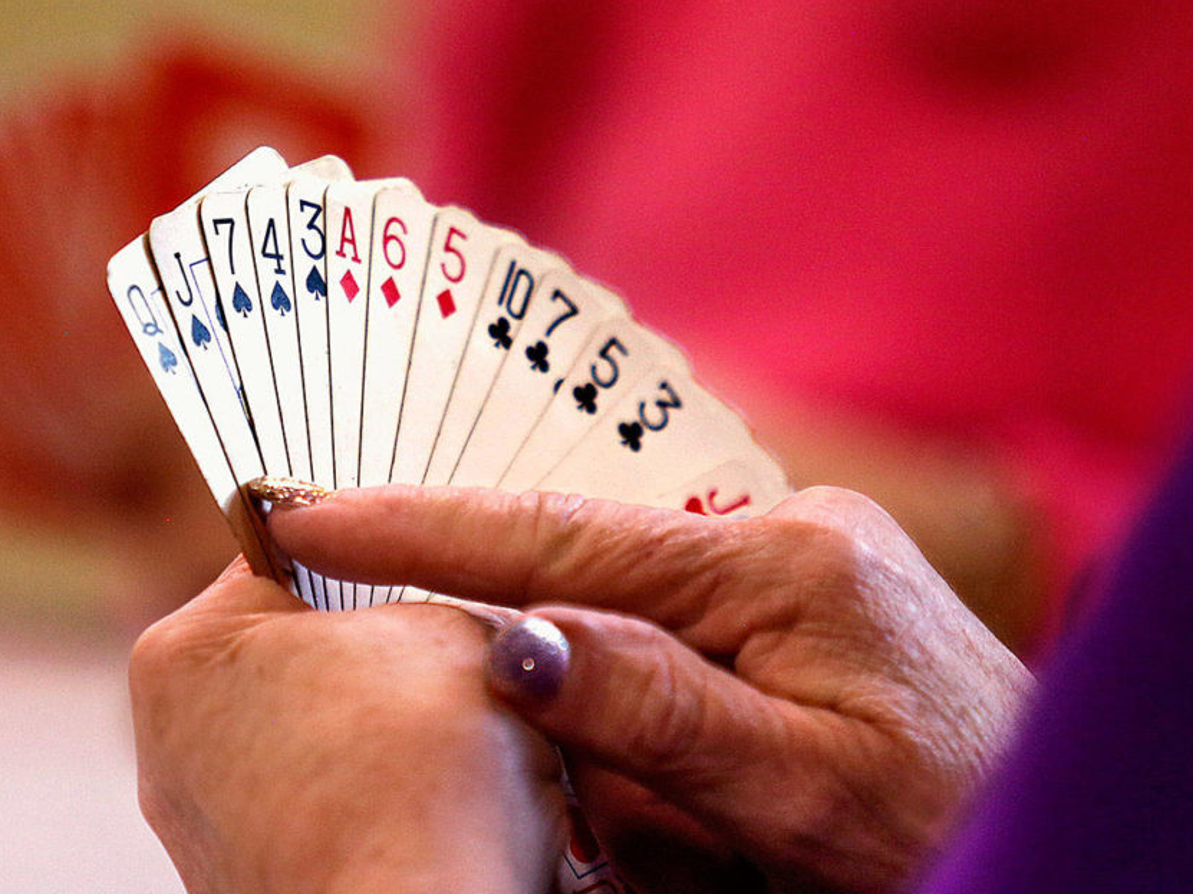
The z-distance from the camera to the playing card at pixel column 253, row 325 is 35.3 centimeters.
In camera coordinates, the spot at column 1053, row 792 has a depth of 21.8 centimeters.
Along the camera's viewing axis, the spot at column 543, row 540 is 32.2 centimeters out.
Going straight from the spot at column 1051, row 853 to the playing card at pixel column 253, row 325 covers 18.1 centimeters.
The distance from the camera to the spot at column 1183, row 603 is 21.3 centimeters.
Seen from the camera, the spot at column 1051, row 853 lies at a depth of 21.8 centimeters.
